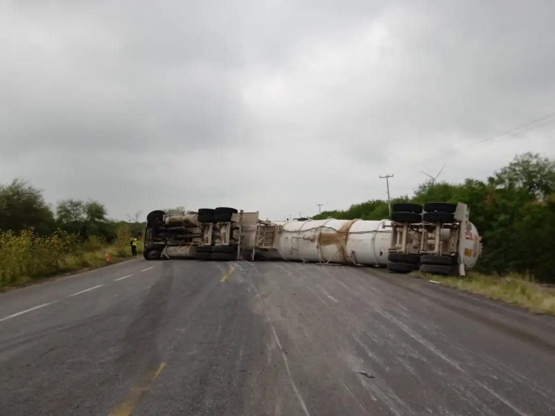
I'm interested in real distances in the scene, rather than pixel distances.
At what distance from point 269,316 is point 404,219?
435 inches

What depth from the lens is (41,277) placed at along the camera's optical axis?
62.0 feet

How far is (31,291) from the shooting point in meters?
14.6

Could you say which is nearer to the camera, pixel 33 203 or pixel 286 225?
pixel 286 225

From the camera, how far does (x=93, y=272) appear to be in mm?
20944

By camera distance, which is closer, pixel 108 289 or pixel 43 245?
pixel 108 289

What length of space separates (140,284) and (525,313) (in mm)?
9978

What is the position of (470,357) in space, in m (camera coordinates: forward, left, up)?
(6.37, -2.48, -1.92)

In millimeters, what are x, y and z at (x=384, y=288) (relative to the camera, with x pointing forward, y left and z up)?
(13497, -2902, -2190)

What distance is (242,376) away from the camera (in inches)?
218

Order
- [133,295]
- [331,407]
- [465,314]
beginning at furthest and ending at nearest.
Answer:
[133,295]
[465,314]
[331,407]

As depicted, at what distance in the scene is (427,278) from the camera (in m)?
16.5

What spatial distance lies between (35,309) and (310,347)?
6647mm

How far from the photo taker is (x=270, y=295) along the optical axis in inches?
474

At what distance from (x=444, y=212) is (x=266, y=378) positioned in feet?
44.9

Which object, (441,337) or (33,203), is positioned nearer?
(441,337)

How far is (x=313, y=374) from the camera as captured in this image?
5655mm

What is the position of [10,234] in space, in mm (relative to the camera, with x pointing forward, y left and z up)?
(19435, 10206, -1026)

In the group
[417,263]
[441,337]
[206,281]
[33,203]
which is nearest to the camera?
[441,337]

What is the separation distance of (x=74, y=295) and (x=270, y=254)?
47.3 ft

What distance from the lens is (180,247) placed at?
27.1m

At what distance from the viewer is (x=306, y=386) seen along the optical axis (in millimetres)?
5220

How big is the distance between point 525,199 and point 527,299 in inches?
605
